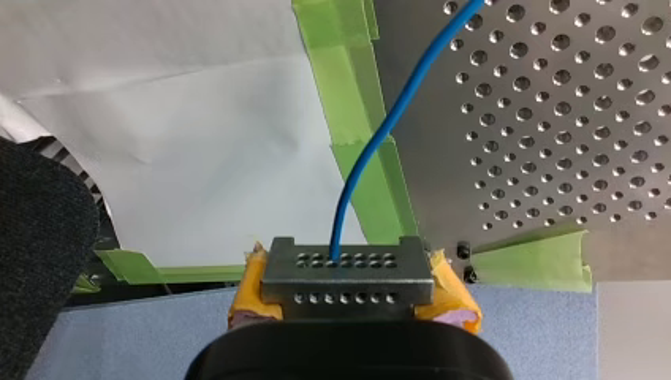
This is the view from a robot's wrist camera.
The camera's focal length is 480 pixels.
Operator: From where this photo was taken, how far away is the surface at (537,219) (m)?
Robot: 0.331 m.
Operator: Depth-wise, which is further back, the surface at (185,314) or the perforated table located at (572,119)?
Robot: The surface at (185,314).
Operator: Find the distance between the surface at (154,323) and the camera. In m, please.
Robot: 0.512 m.
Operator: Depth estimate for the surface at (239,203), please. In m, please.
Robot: 0.394 m.
